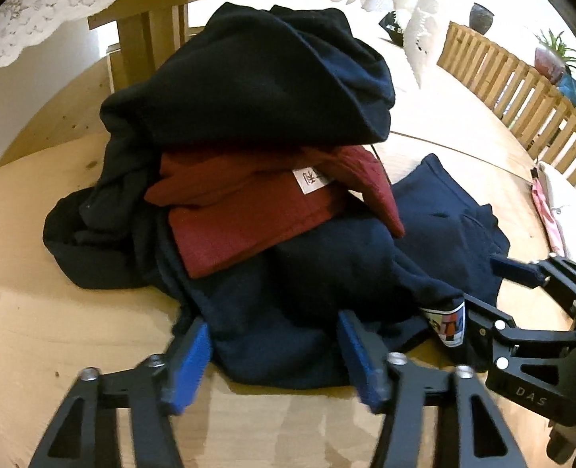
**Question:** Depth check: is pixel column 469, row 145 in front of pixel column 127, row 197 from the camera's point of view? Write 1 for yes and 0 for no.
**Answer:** 0

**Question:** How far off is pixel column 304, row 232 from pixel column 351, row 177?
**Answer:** approx. 3.3 cm

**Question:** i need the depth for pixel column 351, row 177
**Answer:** approx. 10.7 cm

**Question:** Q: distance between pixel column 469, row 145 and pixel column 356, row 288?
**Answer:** approx. 40.2 cm

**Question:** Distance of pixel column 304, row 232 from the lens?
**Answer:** approx. 10.6 cm

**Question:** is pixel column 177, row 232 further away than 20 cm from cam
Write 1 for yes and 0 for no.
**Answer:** 0

